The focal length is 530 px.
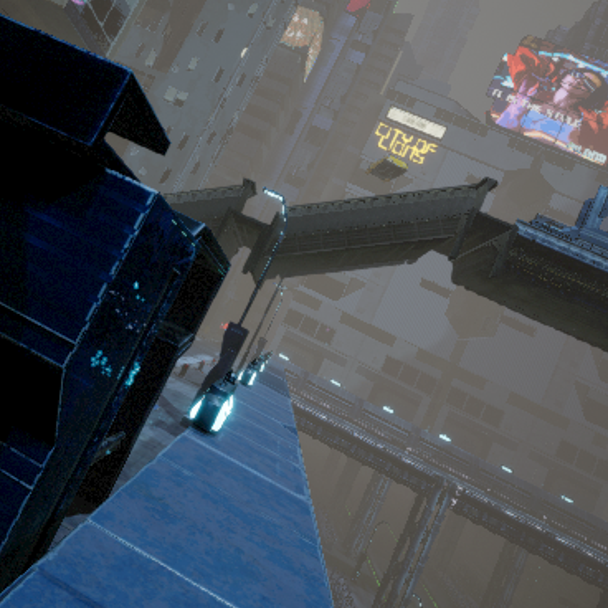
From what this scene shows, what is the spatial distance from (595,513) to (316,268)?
77.8 meters

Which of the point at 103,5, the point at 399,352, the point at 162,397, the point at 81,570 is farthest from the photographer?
the point at 399,352

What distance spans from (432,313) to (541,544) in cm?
4451

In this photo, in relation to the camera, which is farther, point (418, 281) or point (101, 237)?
point (418, 281)

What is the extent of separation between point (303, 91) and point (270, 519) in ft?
263

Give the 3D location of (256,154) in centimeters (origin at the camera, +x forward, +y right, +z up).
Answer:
(6722, -636, 1973)

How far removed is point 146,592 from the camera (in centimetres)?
203

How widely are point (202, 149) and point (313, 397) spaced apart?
1081 inches

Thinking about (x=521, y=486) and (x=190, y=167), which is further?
(x=521, y=486)

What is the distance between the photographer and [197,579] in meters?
2.34

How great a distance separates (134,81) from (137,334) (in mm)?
1775

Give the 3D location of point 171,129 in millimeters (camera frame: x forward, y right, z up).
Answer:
(38104, -10217, 13366)

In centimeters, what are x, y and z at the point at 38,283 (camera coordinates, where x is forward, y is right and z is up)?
(260, -139, 11)

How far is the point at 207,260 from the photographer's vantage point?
6.80 meters

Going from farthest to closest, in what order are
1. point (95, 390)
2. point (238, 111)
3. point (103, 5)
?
point (238, 111)
point (103, 5)
point (95, 390)

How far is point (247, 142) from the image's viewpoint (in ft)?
217

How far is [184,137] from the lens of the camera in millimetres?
38094

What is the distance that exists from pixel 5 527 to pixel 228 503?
131 centimetres

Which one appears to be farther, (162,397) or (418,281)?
(418,281)

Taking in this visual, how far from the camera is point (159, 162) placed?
37720 millimetres

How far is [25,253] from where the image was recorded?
2.61 m

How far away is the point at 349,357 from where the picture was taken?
8155 centimetres

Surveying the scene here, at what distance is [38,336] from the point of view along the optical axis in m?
2.58
